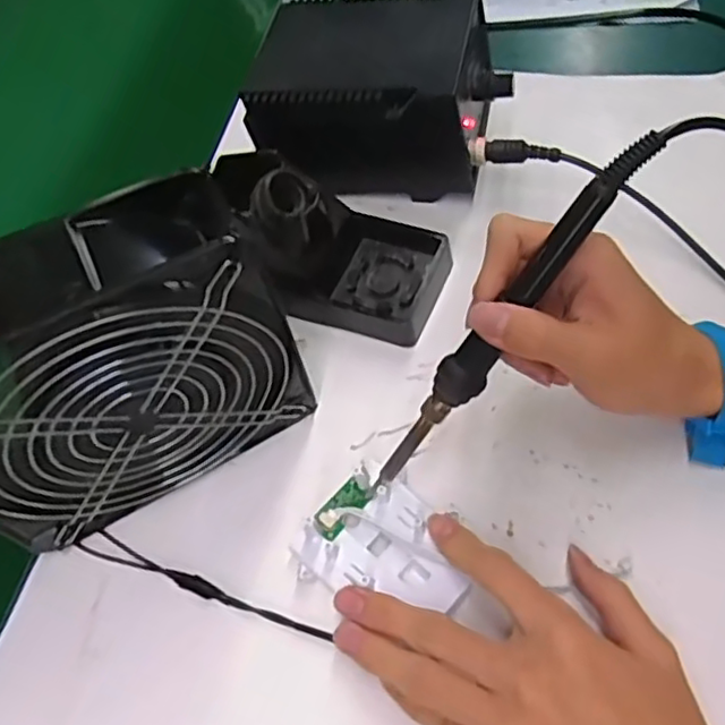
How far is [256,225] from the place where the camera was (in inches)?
15.70

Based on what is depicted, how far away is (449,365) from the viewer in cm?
31.8

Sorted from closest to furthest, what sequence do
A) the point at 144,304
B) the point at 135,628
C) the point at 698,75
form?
1. the point at 144,304
2. the point at 135,628
3. the point at 698,75

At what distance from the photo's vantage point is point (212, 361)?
32.8 cm

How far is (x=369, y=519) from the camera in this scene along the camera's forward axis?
361 millimetres

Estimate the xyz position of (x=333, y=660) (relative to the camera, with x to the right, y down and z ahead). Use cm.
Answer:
(-1.0, 13.5, 33.9)

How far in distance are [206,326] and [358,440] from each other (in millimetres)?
123

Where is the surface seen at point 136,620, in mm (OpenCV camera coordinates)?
(-103, 121, 367)

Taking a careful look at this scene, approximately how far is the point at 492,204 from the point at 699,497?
0.735 feet

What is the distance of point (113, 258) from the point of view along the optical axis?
0.967 ft

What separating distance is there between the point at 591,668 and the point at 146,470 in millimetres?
221

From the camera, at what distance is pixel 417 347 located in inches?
16.41

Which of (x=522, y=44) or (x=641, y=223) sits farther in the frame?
(x=522, y=44)

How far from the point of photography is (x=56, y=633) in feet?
1.216

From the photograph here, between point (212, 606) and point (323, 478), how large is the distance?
0.260ft

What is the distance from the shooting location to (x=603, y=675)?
0.899 ft

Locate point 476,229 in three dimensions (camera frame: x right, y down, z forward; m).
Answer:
(0.075, -0.086, 0.447)

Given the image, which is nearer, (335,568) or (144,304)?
(144,304)

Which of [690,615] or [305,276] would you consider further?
[305,276]

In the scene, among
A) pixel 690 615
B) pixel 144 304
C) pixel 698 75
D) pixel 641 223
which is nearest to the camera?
pixel 144 304

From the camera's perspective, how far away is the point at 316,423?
1.337ft

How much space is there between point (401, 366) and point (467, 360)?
0.347 ft

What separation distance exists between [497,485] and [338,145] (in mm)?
234
